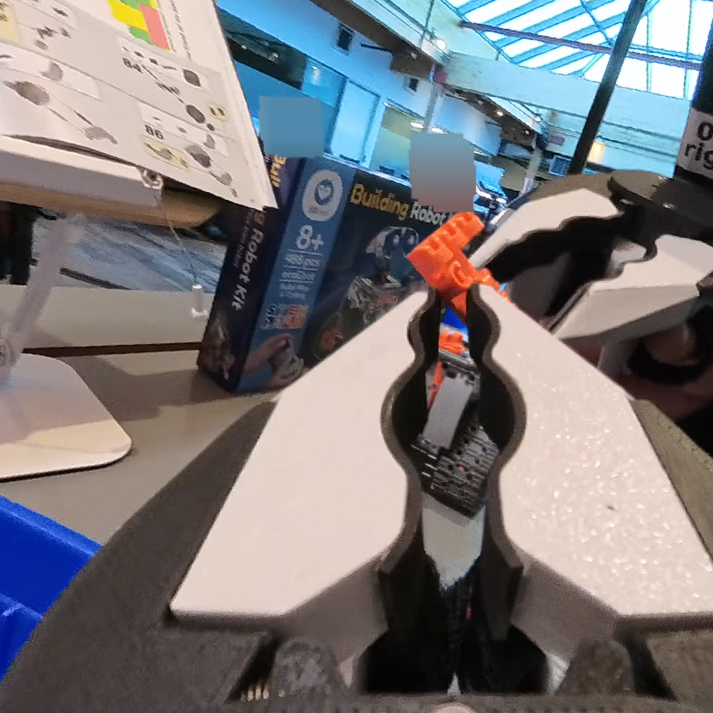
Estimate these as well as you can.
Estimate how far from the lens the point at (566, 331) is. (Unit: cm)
about 16.0 centimeters
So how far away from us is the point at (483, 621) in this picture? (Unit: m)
about 0.235 meters
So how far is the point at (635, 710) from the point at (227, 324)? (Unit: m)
about 0.507 meters
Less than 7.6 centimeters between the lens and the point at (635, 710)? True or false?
true
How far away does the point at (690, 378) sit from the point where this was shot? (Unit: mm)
about 236 millimeters
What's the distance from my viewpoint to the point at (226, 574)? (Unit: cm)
about 7.2 centimeters
